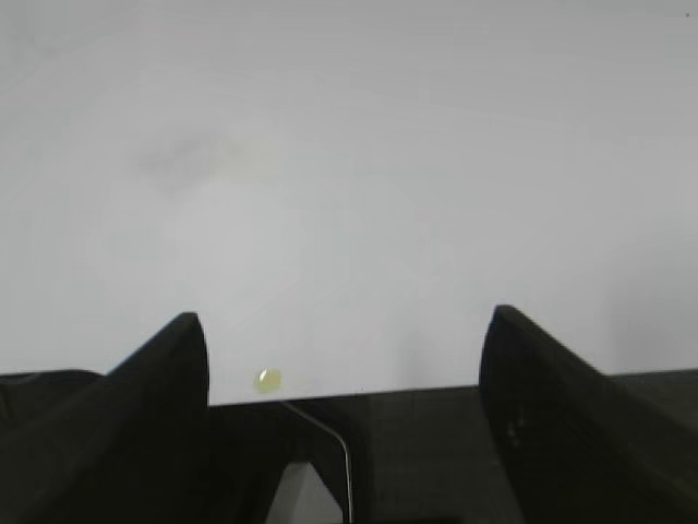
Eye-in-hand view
Find a yellowish droplet. Give the pixel, then the depth in cm.

[267, 378], 28.1 centimetres

